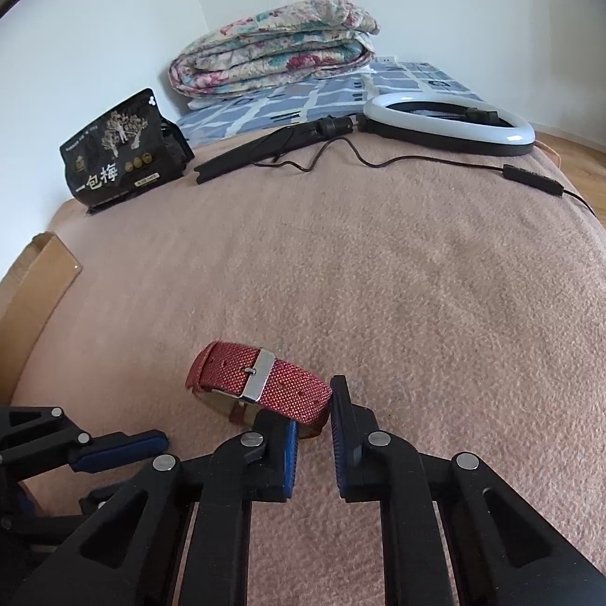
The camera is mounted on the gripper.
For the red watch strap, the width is seventeen millimetres.
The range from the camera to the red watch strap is ninety-three millimetres.
